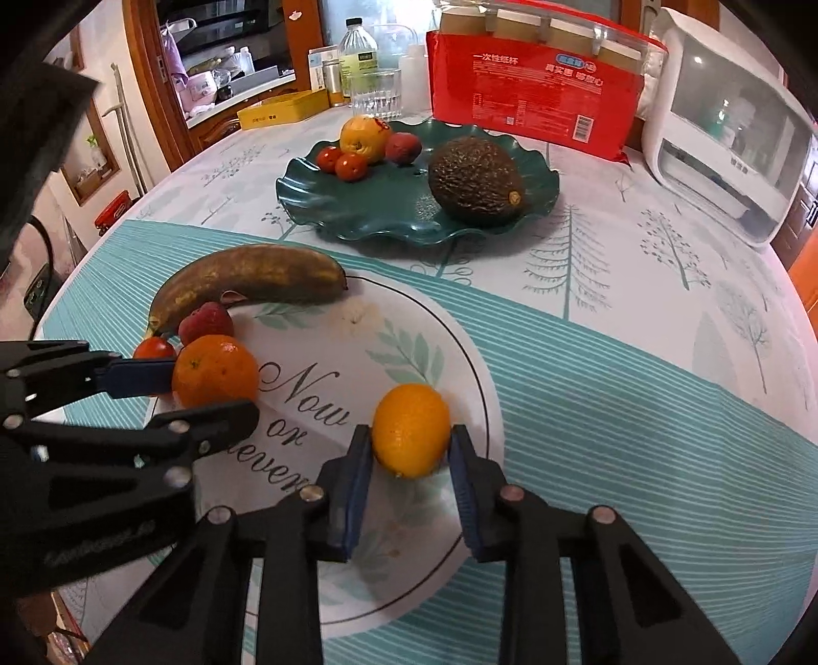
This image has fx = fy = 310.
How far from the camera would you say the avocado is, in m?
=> 0.167 meters.
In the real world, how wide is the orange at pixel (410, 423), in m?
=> 0.029 meters.
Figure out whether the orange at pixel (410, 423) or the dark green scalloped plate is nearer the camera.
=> The orange.
